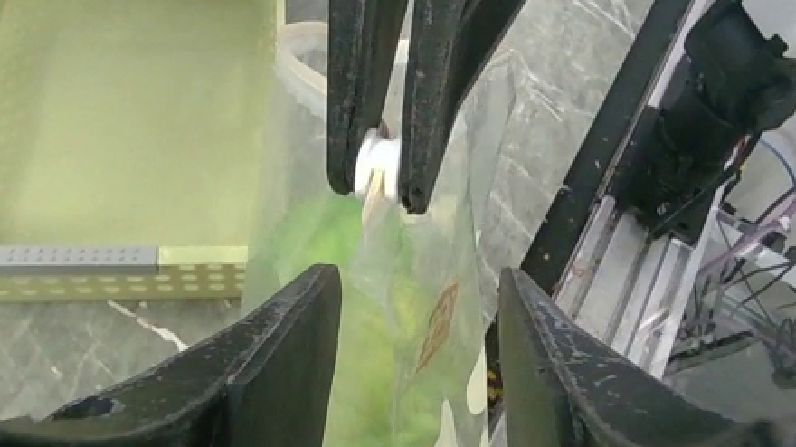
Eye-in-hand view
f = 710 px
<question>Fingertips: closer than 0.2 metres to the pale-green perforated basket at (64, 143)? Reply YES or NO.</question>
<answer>NO</answer>
